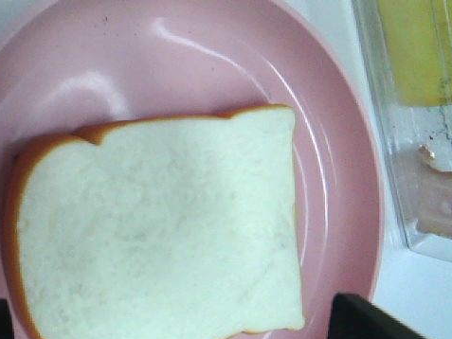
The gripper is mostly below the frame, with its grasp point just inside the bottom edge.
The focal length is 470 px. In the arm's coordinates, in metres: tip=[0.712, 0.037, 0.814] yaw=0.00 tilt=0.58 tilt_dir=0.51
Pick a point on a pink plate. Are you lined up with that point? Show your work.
Pink plate: at (81, 62)
Spot straight below the gripper: (88, 279)
Offset right in the picture ≈ 0.004 m
Offset up in the picture ≈ 0.081 m
Picture right, in the arm's axes = (cos(yaw), sin(yaw)) = (cos(0.00), sin(0.00)) = (1.000, 0.000)
Picture up, in the arm's axes = (-sin(yaw), cos(yaw)) = (0.000, 1.000)
Move = offset right * picture right + offset up * picture up = 0.004 * (1.000, 0.000) + 0.081 * (0.000, 1.000) = (0.004, 0.081) m
New position = tip + move = (0.712, 0.037) + (0.004, 0.081) = (0.716, 0.118) m
Length of the move = sqrt(0.004^2 + 0.081^2) = 0.081 m
Lined up (within 0.02 m)? 0.081 >= 0.02, so no
